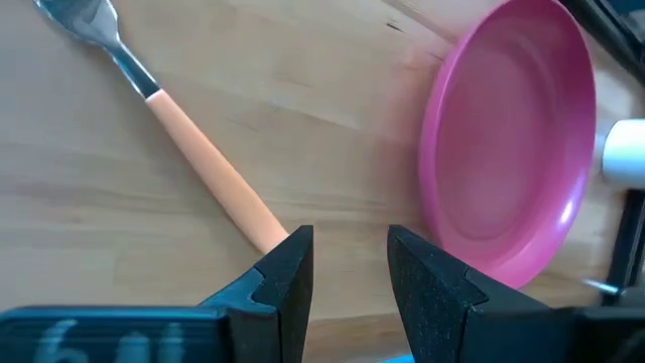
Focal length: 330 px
**how much deeper in the frame is point (423,187) than point (99,268)
In centimeters, please. Round it. Format: JSON**
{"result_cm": 8}

**How far does the camera sit from point (325,37) (centimeters)? Round it. Format: JSON**
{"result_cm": 20}

**How far does point (99,268) sit from point (423,187) (centimeters)? Round it. Format: JSON**
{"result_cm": 20}

